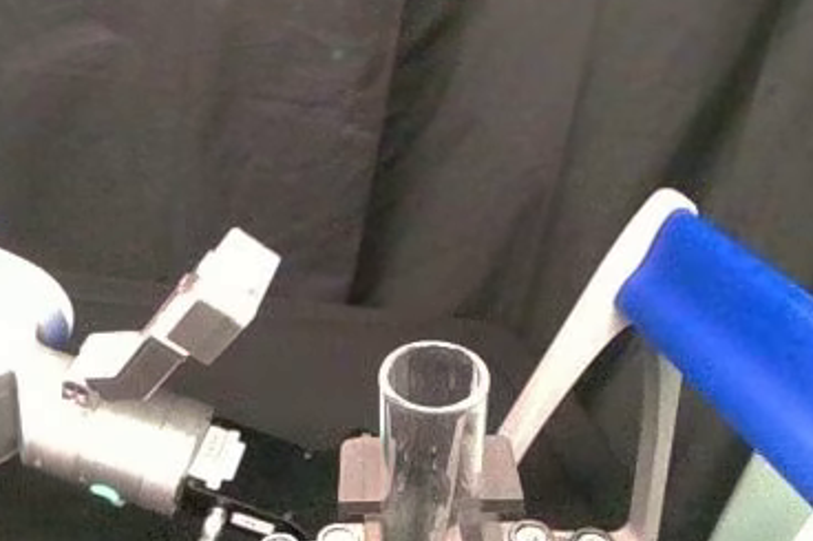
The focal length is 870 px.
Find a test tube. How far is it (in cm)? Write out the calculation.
Pixel: (434, 383)
Endpoints: (387, 490), (478, 490)
Apparent size = 478 − 387 = 91 px
Real size ≈ 1.6 cm
Depth = focal length × real size ÷ apparent size = 870 × 1.6 ÷ 91 = 15.3 cm
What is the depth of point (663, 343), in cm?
48.0
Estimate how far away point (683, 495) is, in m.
1.052
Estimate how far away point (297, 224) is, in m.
0.897
